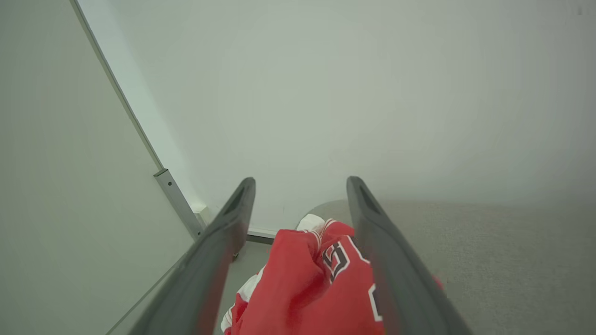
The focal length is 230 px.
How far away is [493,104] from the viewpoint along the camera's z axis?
14.80 inches

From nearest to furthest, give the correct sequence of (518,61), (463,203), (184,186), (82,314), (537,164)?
(518,61)
(537,164)
(463,203)
(82,314)
(184,186)

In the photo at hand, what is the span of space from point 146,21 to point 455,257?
2.675 ft

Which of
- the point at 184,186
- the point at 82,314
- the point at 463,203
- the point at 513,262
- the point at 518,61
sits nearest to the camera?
the point at 513,262

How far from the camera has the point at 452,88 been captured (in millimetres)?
389

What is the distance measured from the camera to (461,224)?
32.4cm

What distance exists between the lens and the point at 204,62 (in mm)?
543

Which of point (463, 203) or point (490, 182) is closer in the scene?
point (490, 182)

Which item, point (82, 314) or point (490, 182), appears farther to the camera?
point (82, 314)

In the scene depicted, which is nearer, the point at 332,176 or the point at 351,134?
the point at 351,134

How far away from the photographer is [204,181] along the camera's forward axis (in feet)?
2.42

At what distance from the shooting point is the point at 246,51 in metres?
0.49

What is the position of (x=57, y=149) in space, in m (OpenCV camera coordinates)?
(-0.557, -0.067, 0.491)

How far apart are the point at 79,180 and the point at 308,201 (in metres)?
0.58

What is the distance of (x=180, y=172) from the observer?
762mm

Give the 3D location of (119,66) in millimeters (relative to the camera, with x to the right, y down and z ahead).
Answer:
(-497, -312, 602)

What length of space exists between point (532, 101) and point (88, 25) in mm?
1012

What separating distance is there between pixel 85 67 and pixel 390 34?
28.20 inches

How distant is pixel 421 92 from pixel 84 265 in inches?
34.08

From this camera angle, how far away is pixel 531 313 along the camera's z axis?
0.648 ft

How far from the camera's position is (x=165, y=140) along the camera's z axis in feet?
2.35

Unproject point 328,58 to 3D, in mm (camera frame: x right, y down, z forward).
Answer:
(62, -239, 442)

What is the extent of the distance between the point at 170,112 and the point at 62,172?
0.976ft
